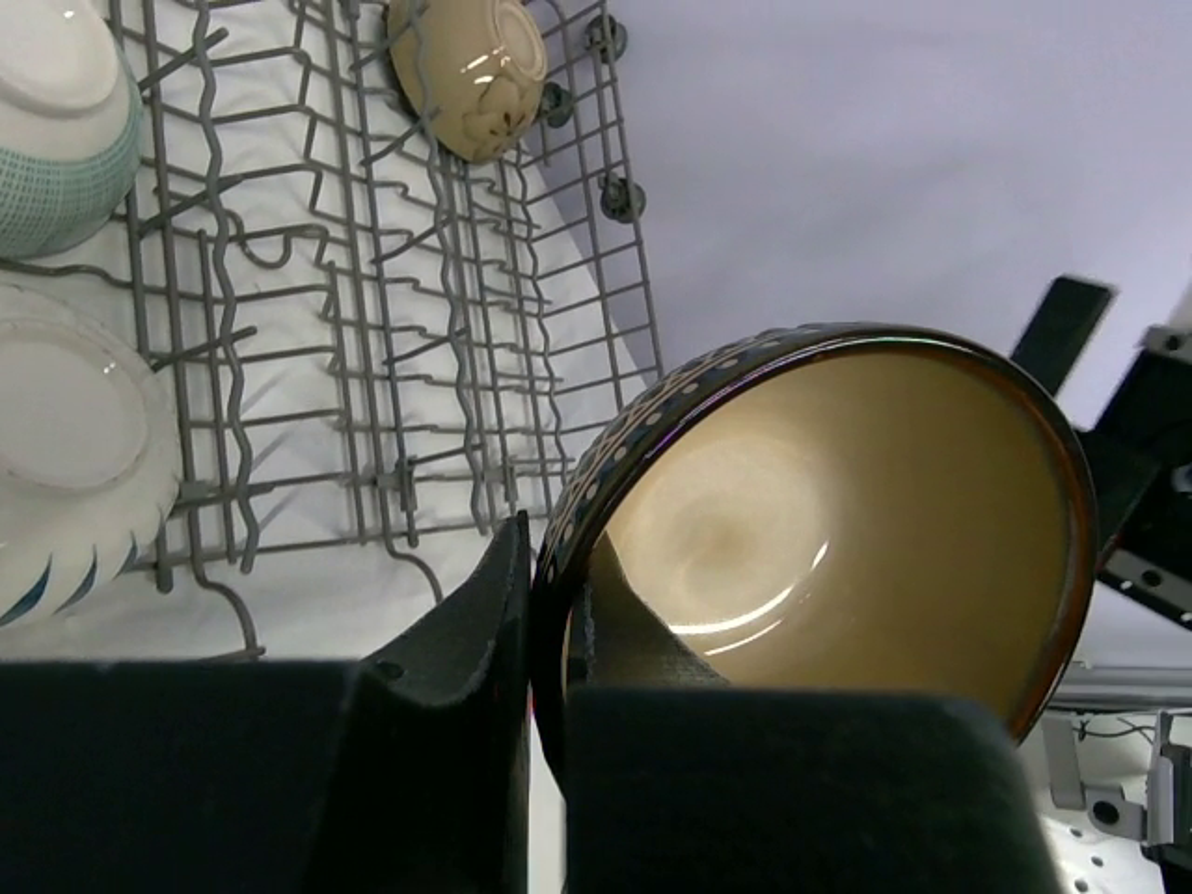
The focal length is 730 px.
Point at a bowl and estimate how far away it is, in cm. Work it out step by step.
Location: (470, 54)
Endpoints: (399, 81), (542, 81)
Span in pixels = 542 - 399 = 143 px
True span: about 8.9 cm
Depth = focal length * true span / span in pixels = 730 * 8.9 / 143 = 45.4 cm
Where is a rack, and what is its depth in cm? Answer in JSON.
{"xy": [369, 311], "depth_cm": 40.5}
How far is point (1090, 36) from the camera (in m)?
0.433
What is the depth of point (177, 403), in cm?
30.7
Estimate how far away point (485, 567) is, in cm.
11.4
